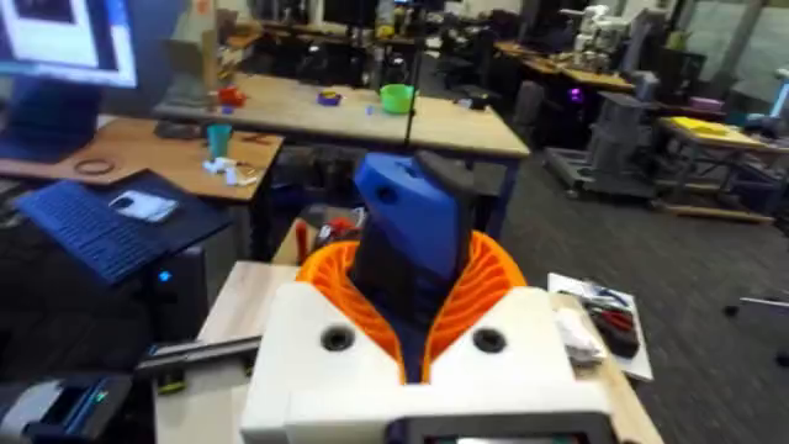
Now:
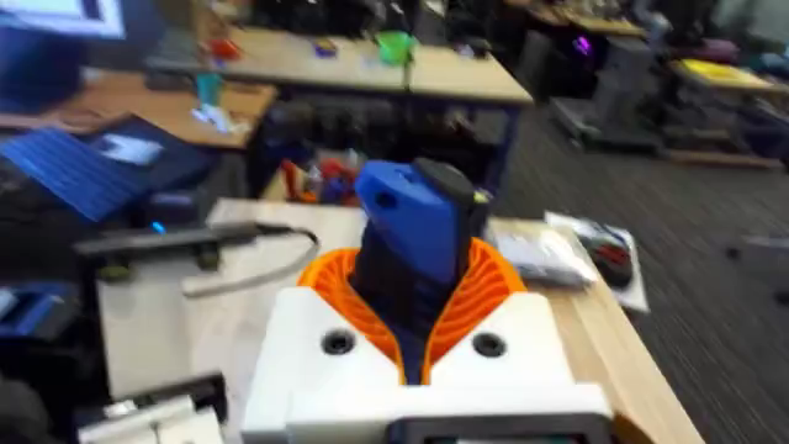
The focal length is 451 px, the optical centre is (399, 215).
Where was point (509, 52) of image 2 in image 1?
[505, 101]
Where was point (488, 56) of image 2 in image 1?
[487, 109]
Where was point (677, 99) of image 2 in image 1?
[668, 152]
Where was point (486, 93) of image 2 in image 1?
[484, 143]
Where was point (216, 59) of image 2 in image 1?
[224, 107]
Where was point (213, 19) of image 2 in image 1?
[221, 65]
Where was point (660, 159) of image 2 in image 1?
[654, 211]
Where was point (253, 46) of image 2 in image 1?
[260, 94]
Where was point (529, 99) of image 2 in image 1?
[526, 150]
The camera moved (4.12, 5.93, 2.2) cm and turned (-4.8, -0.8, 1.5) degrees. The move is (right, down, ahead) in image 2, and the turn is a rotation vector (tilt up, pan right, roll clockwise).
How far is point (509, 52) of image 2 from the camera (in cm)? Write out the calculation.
Same point in image 1: (505, 101)
Lens distortion: small
With the camera's turn undone = (505, 101) rotated by (4.8, 0.8, -1.5) degrees = (511, 56)
Disparity in y = 56 - 52 = 4 px, too small to triangulate
Depth ≈ 599.5 cm
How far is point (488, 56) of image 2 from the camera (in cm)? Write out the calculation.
Same point in image 1: (487, 109)
Lens distortion: small
With the camera's turn undone = (487, 109) rotated by (4.8, 0.8, -1.5) degrees = (492, 65)
Disparity in y = 65 - 56 = 9 px, too small to triangulate
Depth ≈ 303.1 cm
